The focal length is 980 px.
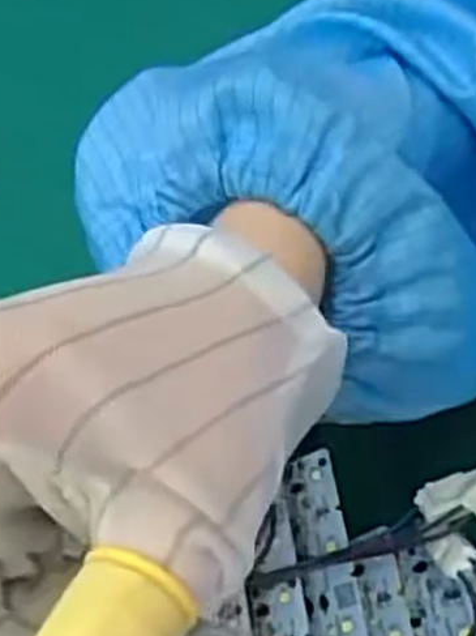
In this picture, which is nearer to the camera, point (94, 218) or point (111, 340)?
point (111, 340)

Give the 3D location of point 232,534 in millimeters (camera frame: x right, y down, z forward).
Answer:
(-1, 34, 158)

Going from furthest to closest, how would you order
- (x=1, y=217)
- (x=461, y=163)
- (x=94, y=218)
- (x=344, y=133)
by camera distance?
(x=1, y=217) → (x=461, y=163) → (x=94, y=218) → (x=344, y=133)

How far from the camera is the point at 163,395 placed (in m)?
0.163

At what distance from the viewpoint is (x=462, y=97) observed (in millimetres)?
313

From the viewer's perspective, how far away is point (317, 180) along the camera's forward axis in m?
0.225

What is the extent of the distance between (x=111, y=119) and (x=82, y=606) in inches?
6.57

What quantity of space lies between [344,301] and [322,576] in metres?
0.116

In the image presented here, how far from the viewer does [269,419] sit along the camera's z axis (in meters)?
0.174

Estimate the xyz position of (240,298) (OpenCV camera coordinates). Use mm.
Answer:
(0, -4, 186)

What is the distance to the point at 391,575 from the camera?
1.035 ft

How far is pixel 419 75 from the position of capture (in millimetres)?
315

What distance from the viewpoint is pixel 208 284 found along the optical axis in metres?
0.185

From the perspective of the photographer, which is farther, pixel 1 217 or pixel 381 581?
pixel 1 217

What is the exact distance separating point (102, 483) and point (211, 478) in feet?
0.060

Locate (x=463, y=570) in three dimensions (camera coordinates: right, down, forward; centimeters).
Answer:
(6.3, 7.1, 29.7)

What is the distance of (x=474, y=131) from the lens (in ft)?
1.059

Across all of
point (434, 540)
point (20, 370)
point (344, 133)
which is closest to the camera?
point (20, 370)

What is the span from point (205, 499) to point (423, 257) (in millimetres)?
101

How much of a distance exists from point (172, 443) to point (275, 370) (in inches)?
1.25

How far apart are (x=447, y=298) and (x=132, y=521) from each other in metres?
0.112

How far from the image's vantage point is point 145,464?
15.4cm

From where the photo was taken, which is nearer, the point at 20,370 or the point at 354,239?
the point at 20,370
